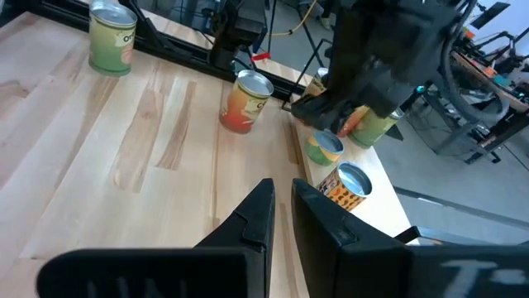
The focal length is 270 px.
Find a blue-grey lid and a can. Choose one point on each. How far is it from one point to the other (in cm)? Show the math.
Blue-grey lid: pixel (355, 180), depth ~ 40.1 cm
Can: pixel (112, 19), depth ~ 41.6 cm
Difference across the image ~ 44.9 cm
Depth difference = 41.6 - 40.1 = 1.5 cm
Straight-line distance = sqrt(difference across the image**2 + depth difference**2) = sqrt(44.9**2 + 1.5**2) = 44.9 cm
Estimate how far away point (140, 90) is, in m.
0.48
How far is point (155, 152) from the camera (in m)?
0.40
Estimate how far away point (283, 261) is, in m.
0.37
